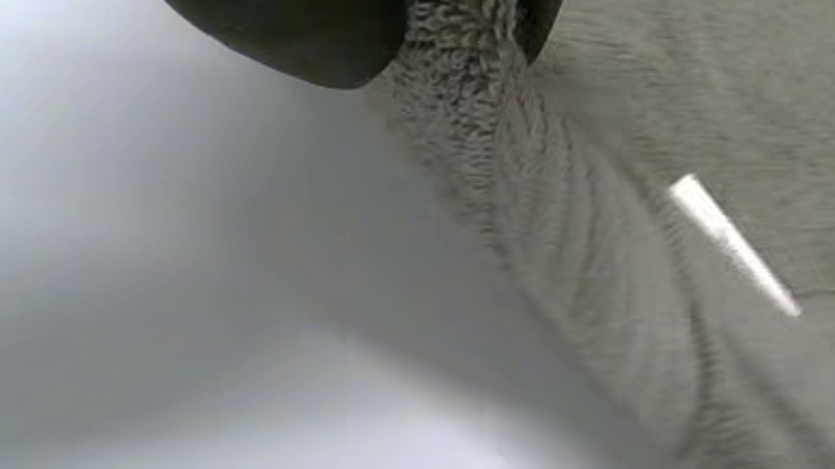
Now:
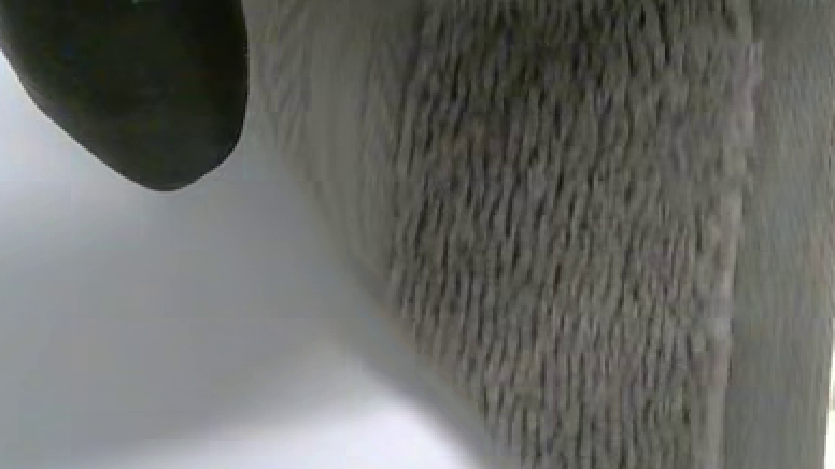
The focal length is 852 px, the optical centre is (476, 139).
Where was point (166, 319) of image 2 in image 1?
[303, 346]
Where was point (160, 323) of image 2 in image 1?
[298, 349]
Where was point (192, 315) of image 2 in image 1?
[323, 344]
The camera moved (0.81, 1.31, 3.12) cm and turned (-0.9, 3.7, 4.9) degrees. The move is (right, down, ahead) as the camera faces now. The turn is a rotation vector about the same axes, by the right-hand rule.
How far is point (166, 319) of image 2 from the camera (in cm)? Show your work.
Same point in image 1: (303, 346)
Lens distortion: small
Corrected for the turn = (303, 346) rotated by (0.9, -3.7, -4.9) degrees = (264, 351)
Parallax in x = 264 - 166 = 98 px
Pixels from centre = 264 - 476 = -212 px
Depth = (focal length * move right - pixels from centre * move ahead) / parallax = (852 * 0.81 - (-212) * 3.12) / 98 = (690.12 - (-661.44)) / 98 = 1351.56 / 98 = 13.8 cm
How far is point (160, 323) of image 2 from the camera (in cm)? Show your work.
Same point in image 1: (298, 349)
Lens distortion: small
Corrected for the turn = (298, 349) rotated by (0.9, -3.7, -4.9) degrees = (259, 355)
Parallax in x = 259 - 160 = 99 px
Pixels from centre = 259 - 476 = -217 px
Depth = (focal length * move right - pixels from centre * move ahead) / parallax = (852 * 0.81 - (-217) * 3.12) / 99 = (690.12 - (-677.04)) / 99 = 1367.16 / 99 = 13.8 cm
